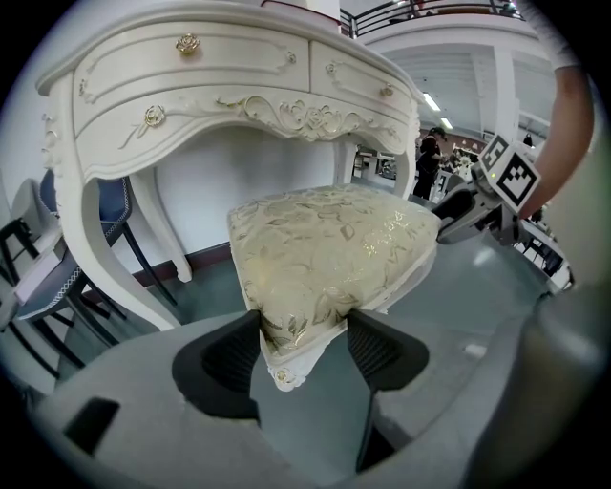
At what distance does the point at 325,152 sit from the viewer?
2.267 feet

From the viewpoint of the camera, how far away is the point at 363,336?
0.227 ft

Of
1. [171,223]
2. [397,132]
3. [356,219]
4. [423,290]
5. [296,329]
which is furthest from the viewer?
[423,290]

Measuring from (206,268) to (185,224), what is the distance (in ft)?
0.820

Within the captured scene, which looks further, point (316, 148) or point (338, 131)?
point (316, 148)

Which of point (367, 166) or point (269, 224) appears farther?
point (367, 166)

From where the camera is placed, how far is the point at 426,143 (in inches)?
69.58

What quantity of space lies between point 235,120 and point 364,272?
0.256 metres

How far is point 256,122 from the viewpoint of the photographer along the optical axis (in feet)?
0.589

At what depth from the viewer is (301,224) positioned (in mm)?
127

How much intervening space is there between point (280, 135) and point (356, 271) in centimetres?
25.4

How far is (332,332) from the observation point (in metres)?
0.084

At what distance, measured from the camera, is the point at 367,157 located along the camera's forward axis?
3474 mm

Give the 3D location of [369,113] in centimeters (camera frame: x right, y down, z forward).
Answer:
(15.1, -30.1, 25.3)

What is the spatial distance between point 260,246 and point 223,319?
6.1 cm

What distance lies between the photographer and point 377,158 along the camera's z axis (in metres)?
3.469

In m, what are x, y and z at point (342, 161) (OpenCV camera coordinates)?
(0.199, -0.433, 0.711)

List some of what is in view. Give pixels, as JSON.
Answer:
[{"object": "blue chair", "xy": [47, 191]}]
